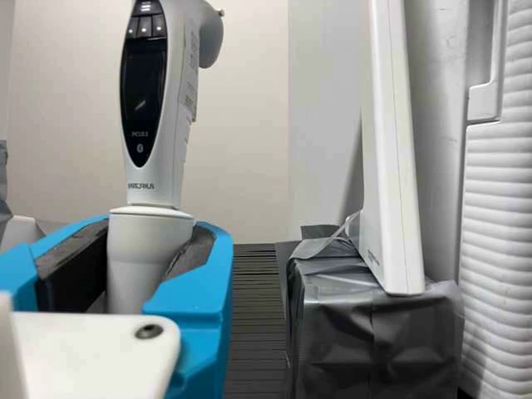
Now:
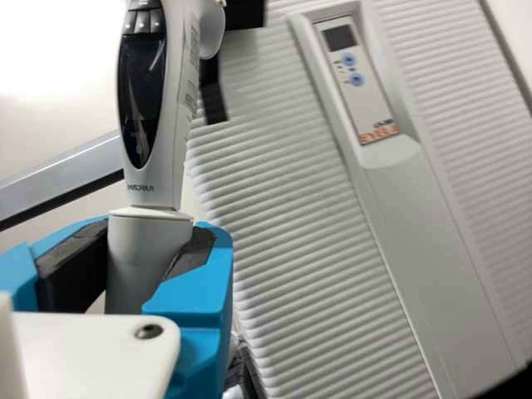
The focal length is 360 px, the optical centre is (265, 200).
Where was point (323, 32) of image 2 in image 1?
out of view
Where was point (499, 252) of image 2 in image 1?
out of view
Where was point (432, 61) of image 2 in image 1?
out of view
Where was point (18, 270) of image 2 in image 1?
on the gripper
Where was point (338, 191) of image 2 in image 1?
out of view
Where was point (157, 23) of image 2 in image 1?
moved
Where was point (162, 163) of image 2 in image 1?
moved
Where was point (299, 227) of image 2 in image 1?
out of view
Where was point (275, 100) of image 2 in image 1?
out of view
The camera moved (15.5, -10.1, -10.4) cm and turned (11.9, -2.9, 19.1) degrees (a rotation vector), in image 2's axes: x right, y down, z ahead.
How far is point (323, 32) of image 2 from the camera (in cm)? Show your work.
In image 1: out of view, so can't triangulate
Depth by eye ~ 32.6 cm
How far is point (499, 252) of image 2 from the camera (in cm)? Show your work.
In image 1: out of view, so can't triangulate
Depth by eye ~ 31.4 cm
